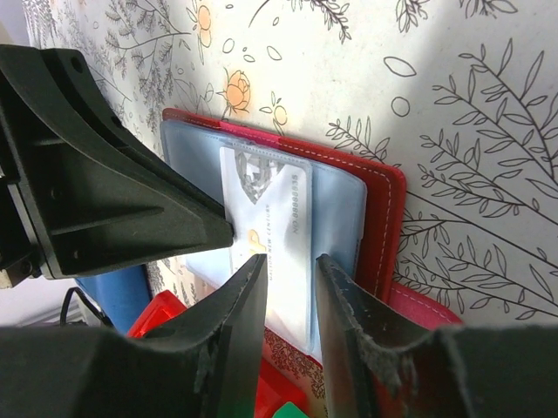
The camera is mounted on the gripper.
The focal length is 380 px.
Query: Looking at the image, is the holder near <377, 218> situated on the gripper's left or right?
Result: Right
